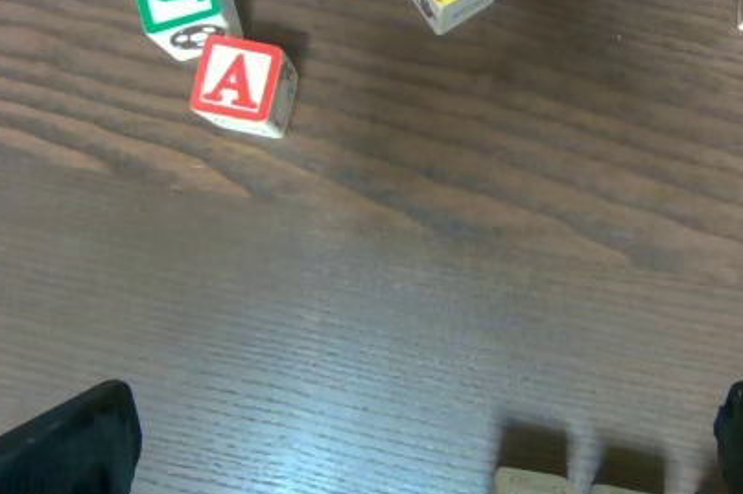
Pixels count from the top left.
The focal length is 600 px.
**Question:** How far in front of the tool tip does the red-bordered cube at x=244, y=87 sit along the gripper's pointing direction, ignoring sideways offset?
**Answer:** 14.8 centimeters

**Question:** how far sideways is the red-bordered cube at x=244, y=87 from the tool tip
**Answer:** 6.6 centimeters to the left

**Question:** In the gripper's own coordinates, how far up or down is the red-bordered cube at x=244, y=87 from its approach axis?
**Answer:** 1.4 centimeters up

